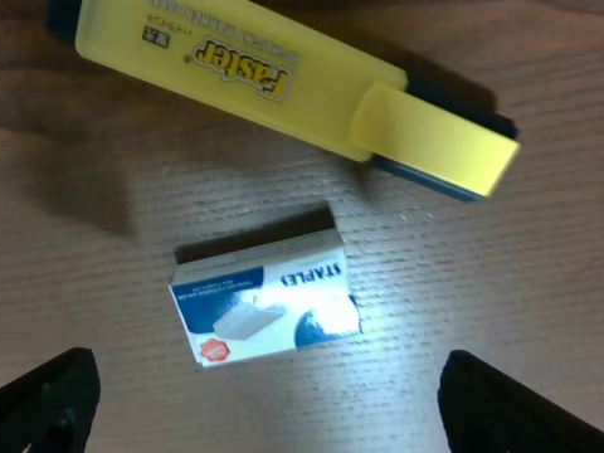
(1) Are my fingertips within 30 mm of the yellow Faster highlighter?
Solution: No.
